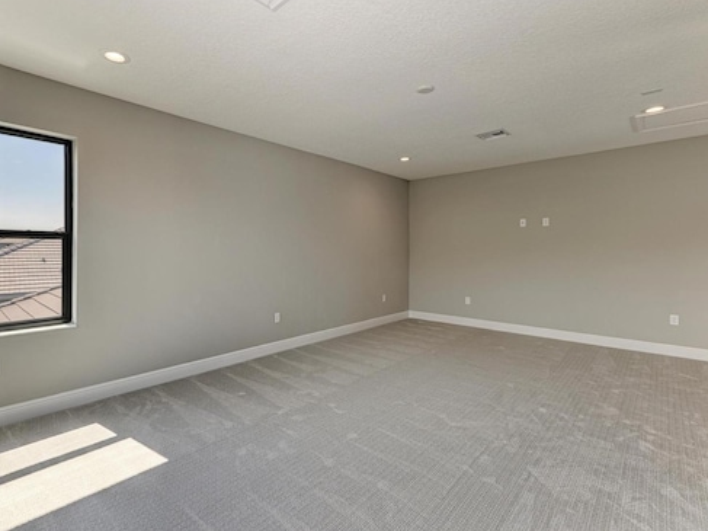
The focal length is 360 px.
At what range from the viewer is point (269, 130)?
153 inches

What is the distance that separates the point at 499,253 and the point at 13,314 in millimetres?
6119

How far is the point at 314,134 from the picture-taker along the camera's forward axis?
412 cm

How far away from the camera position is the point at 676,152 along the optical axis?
4858 mm

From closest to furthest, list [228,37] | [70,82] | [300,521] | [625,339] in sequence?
1. [300,521]
2. [228,37]
3. [70,82]
4. [625,339]

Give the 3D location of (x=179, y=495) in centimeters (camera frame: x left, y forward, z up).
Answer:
(93, 188, -121)

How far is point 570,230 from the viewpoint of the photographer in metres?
5.56

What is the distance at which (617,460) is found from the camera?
2.49 metres

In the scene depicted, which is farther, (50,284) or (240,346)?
(240,346)

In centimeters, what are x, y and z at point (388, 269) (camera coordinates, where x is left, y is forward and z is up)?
(-56, 650, -6)

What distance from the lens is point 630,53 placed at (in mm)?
2613

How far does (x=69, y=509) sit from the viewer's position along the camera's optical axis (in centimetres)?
171

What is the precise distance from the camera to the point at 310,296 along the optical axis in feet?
16.3

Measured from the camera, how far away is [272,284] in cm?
443

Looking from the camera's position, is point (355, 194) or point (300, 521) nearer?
point (300, 521)

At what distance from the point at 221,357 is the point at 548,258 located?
189 inches

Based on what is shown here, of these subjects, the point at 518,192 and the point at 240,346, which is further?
the point at 518,192

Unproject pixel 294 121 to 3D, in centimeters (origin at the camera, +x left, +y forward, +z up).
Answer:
(64, 366, 150)

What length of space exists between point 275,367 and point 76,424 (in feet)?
6.01

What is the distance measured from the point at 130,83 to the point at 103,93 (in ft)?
1.26

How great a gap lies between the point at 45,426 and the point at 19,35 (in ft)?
8.71

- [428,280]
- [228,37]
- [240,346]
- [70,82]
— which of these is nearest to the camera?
[228,37]

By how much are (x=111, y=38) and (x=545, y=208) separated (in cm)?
569
